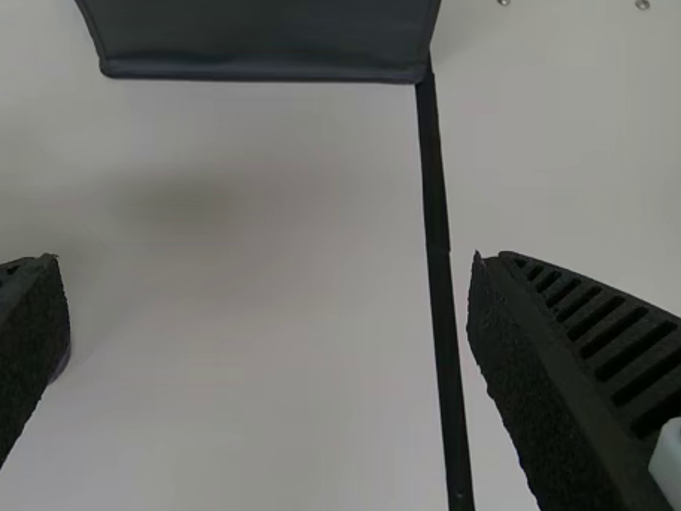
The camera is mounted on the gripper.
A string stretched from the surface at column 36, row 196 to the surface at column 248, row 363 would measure 229mm.
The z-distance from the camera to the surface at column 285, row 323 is 445mm.
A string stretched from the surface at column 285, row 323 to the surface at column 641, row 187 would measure 323mm.
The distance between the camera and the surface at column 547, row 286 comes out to 105mm.
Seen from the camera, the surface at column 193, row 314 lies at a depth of 443mm.
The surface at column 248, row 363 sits 432mm from the camera.
